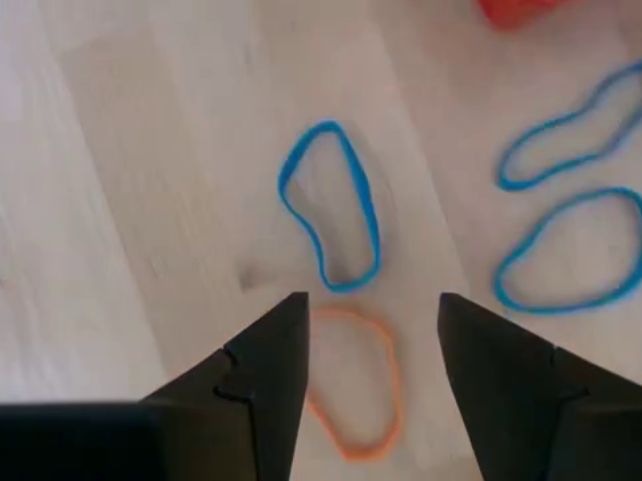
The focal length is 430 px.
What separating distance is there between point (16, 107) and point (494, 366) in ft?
0.76

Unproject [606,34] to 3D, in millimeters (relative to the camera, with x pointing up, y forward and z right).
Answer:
(87, 175, 120)

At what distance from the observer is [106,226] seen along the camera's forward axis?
8.00 inches

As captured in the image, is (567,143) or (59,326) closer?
(567,143)

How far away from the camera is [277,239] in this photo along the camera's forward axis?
0.19 metres

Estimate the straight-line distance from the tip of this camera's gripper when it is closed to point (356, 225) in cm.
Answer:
8.5

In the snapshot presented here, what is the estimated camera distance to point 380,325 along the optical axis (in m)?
0.19

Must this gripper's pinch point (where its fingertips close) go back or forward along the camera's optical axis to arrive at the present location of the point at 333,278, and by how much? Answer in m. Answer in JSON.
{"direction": "forward", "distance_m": 0.083}

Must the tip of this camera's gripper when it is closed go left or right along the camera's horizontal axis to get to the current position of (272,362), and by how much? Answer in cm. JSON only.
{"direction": "left", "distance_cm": 2.3}

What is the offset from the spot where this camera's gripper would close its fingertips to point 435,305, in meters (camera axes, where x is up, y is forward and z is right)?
(-0.010, 0.079, 0.035)

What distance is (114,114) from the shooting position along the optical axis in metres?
0.20

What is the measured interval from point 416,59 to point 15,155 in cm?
18.9

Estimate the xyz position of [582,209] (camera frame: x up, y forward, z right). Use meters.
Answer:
(0.013, 0.179, 0.111)

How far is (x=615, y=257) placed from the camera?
6.99 inches

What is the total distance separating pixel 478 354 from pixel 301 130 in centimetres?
13.5

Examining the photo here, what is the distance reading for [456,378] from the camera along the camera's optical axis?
9.4 centimetres

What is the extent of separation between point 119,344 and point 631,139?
0.24m

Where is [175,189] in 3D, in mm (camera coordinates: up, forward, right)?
(23, 199, -65)

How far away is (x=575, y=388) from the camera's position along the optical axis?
60 millimetres

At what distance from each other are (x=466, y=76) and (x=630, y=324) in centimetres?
12.7

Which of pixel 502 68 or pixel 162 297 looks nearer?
pixel 502 68

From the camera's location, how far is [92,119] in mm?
202

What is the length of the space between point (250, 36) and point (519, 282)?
0.16 metres

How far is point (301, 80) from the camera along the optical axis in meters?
0.19
